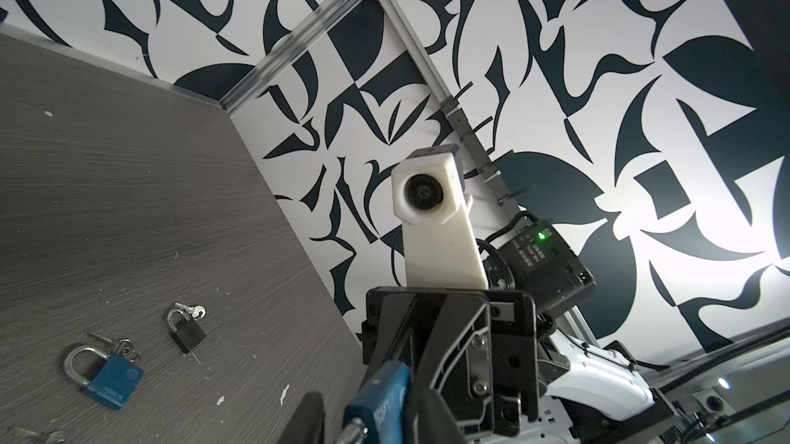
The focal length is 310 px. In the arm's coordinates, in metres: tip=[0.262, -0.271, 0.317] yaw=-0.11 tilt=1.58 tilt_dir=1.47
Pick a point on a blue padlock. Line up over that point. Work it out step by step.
Blue padlock: at (116, 380)
Where the gripper would land: (365, 412)
Error right in the picture ≈ -0.013 m
Error up in the picture ≈ 0.148 m
Picture right, in the arm's axes = (cos(yaw), sin(yaw)) = (cos(-0.11), sin(-0.11)) = (0.994, -0.110)
Picture up, in the arm's axes = (-sin(yaw), cos(yaw)) = (0.110, 0.994)
Move = error right · picture right + error up · picture up = -0.013 · (0.994, -0.110) + 0.148 · (0.110, 0.994) = (0.003, 0.149) m
New position = tip + move = (0.262, -0.271) + (0.003, 0.149) = (0.265, -0.122) m
Length of the move = √(0.003² + 0.149²) = 0.149 m
Lined up already (within 0.02 m)? 0.149 ≥ 0.02, so no
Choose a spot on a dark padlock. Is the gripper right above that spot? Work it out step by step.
Dark padlock: at (187, 333)
Where the gripper would land: (365, 412)
Error right in the picture ≈ 0.017 m, ignoring height (the point only appears left of the landing spot because of the viewpoint)
Error up in the picture ≈ 0.233 m
Picture right, in the arm's axes = (cos(yaw), sin(yaw)) = (cos(-0.11), sin(-0.11)) = (0.994, -0.110)
Picture up, in the arm's axes = (-sin(yaw), cos(yaw)) = (0.110, 0.994)
Move = error right · picture right + error up · picture up = 0.017 · (0.994, -0.110) + 0.233 · (0.110, 0.994) = (0.043, 0.230) m
New position = tip + move = (0.262, -0.271) + (0.043, 0.230) = (0.305, -0.041) m
Length of the move = √(0.043² + 0.230²) = 0.234 m
Lined up (within 0.02 m)? 0.234 ≥ 0.02, so no
